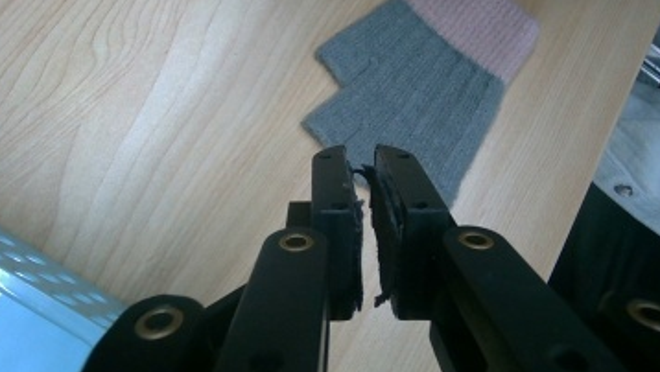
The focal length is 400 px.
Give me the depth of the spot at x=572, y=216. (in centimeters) 23.5
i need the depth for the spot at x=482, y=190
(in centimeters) 22.9
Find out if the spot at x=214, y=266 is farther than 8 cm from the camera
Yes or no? Yes.
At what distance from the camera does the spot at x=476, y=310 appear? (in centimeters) 6.1
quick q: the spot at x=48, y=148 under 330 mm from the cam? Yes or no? Yes.
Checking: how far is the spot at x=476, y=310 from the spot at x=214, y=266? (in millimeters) 156
